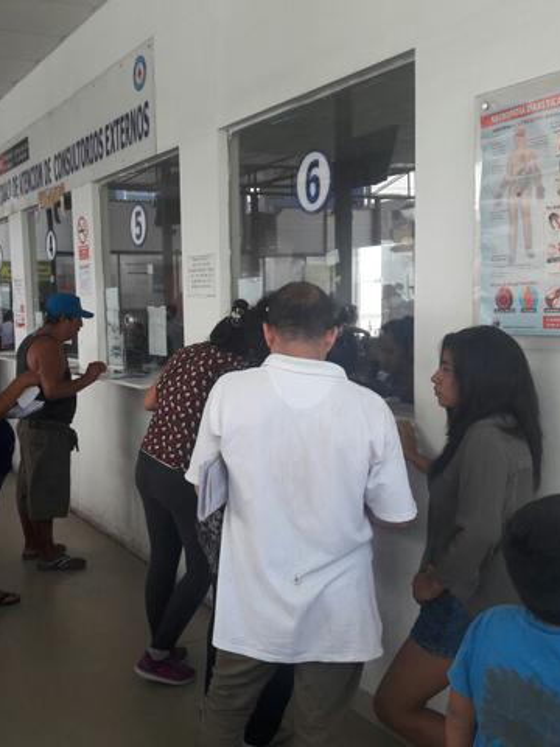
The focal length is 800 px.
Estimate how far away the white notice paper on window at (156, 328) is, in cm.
441.0
